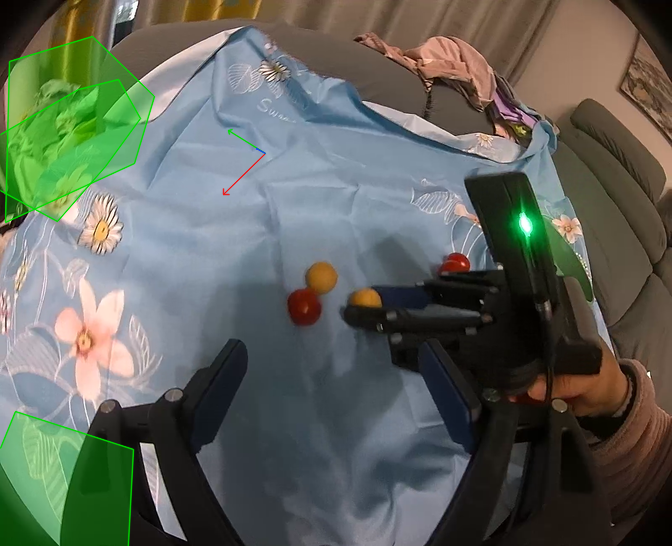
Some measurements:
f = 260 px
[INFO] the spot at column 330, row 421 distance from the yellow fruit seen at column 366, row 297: 3.9 inches
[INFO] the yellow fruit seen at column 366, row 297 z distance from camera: 7.9 inches
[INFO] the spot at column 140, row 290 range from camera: 6.1 inches
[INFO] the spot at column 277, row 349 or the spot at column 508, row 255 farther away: the spot at column 277, row 349
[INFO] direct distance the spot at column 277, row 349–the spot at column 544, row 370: 6.4 inches
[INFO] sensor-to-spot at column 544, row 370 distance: 3.4 inches
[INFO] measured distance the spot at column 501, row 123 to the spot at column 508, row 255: 32.5 inches
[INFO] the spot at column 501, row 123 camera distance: 23.3 inches
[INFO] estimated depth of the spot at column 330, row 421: 6.0 inches
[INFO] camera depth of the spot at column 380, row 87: 17.9 inches
